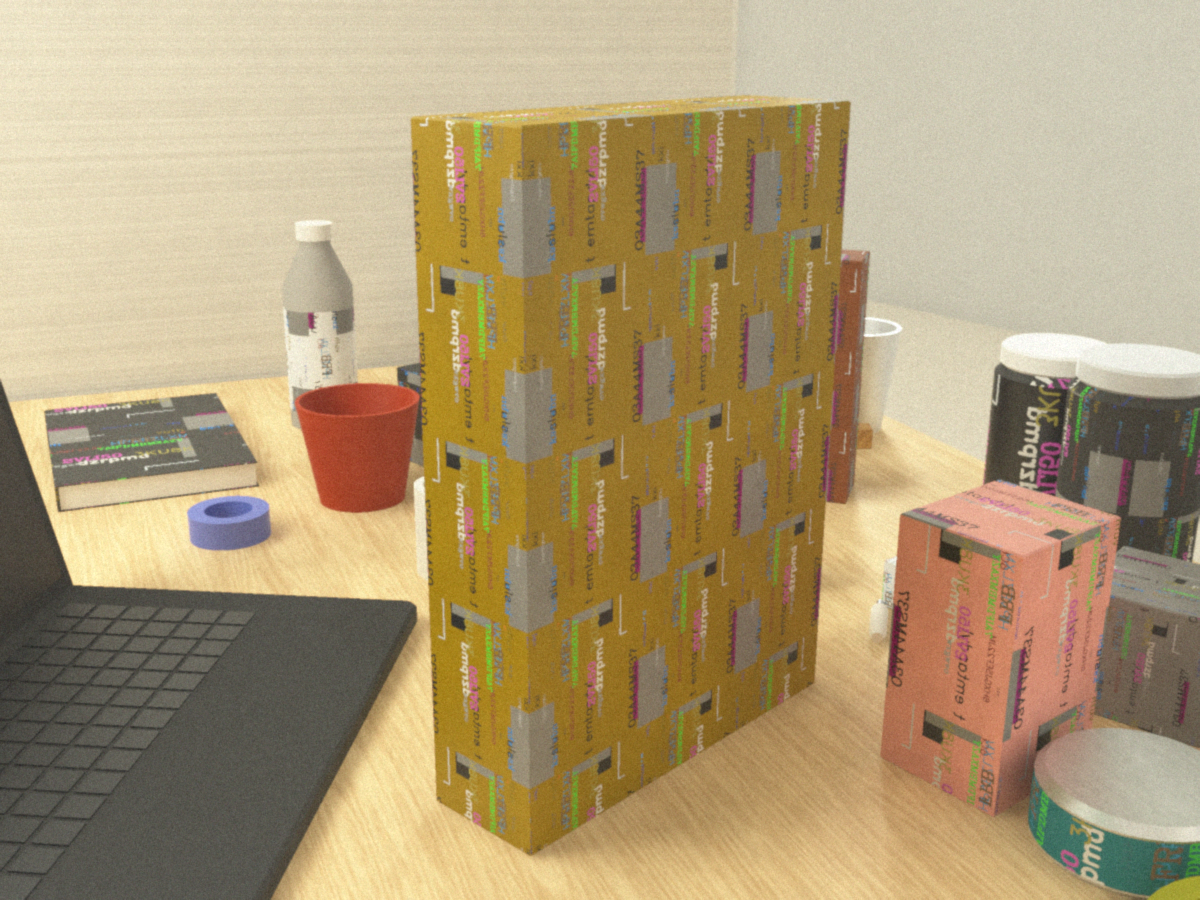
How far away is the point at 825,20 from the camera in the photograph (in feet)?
15.875

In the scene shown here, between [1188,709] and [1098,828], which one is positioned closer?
[1098,828]

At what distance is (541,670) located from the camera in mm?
540

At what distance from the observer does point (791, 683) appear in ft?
2.266

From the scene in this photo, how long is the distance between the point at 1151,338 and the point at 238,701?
3932 millimetres

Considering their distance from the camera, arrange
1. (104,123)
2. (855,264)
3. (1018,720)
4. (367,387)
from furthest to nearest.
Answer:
(104,123)
(367,387)
(855,264)
(1018,720)

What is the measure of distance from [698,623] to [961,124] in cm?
419.9

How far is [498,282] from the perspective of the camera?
19.45 inches

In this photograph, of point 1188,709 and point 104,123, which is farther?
point 104,123

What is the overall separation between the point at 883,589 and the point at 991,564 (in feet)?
0.780

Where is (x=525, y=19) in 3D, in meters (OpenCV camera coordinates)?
(-0.073, -0.422, 1.301)

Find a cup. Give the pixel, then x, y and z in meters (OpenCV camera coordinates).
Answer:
(359, 445), at (-0.167, -0.003, 0.923)

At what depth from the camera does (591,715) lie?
0.571 m

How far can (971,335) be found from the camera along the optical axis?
439.9 centimetres

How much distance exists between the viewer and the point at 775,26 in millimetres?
5031

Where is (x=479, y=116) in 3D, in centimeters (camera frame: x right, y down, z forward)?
(-4.6, -12.8, 50.8)

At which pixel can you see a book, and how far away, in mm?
[145, 451], 1015 mm

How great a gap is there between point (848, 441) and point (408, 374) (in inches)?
13.40

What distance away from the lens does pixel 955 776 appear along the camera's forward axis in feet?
1.981
